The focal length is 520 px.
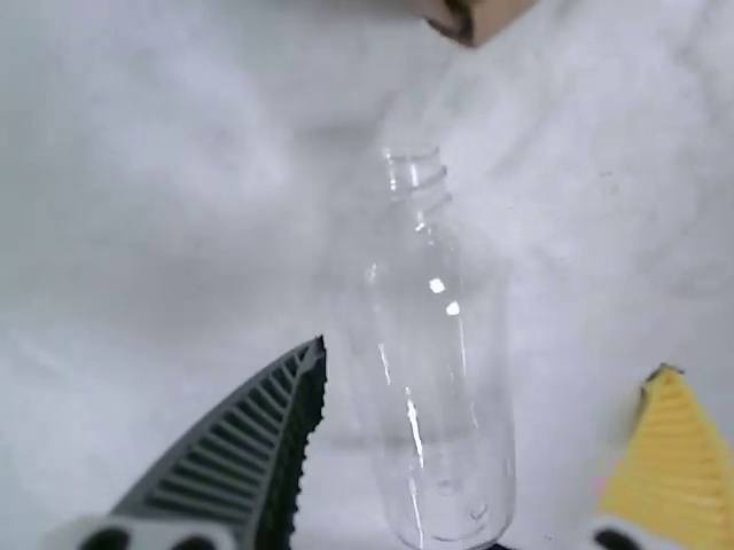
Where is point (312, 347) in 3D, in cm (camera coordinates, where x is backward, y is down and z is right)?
(-12.6, 1.7, -1.4)

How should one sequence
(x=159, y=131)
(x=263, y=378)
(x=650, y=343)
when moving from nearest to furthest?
(x=263, y=378), (x=159, y=131), (x=650, y=343)

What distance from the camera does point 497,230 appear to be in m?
0.151

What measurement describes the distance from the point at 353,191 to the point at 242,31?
48mm

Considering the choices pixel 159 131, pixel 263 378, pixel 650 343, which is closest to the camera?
pixel 263 378

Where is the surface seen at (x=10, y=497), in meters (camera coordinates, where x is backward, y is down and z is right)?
(-0.190, 0.082, -0.132)

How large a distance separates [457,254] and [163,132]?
8.8 centimetres

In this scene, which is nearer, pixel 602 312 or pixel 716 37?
pixel 716 37

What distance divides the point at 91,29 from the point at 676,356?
195 mm

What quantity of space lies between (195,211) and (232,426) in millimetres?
71

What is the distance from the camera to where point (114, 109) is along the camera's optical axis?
0.441ft

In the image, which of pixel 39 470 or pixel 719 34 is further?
pixel 39 470

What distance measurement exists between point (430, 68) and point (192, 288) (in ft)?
0.303

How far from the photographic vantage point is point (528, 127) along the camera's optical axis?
0.454ft

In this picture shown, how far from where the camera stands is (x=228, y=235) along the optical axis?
149mm

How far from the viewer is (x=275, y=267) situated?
0.506ft

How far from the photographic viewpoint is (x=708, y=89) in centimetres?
13.5

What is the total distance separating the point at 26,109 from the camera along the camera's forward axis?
0.439 feet

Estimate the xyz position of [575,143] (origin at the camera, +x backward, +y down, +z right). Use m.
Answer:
(-0.140, -0.036, 0.056)

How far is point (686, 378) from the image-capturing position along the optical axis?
174mm

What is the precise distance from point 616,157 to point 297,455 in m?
0.114

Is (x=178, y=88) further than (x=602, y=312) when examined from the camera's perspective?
No

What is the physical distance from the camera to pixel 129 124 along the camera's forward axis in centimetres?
13.6
